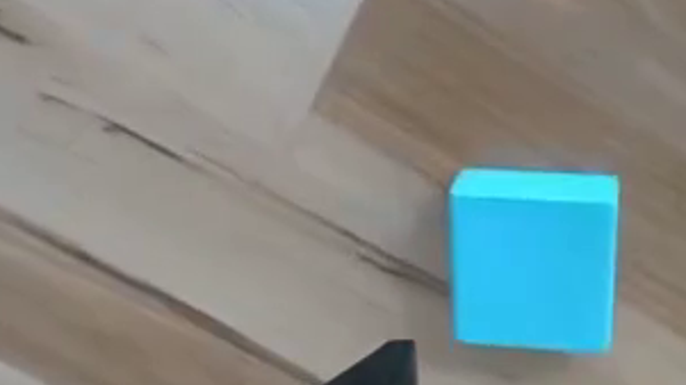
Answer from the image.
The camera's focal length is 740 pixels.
depth order the spot at pixel (x=14, y=290) vs the spot at pixel (x=313, y=297) - farther: the spot at pixel (x=14, y=290)
depth of the spot at pixel (x=668, y=158): 12.5 centimetres
camera range to the spot at pixel (x=140, y=17): 15.2 centimetres
distance between the spot at pixel (x=135, y=379) and the spot at pixel (x=64, y=326): 2.0 centimetres
dist the spot at pixel (x=621, y=242) to the spot at pixel (x=140, y=17): 10.0 centimetres
depth to the spot at pixel (x=64, y=326): 18.7 centimetres
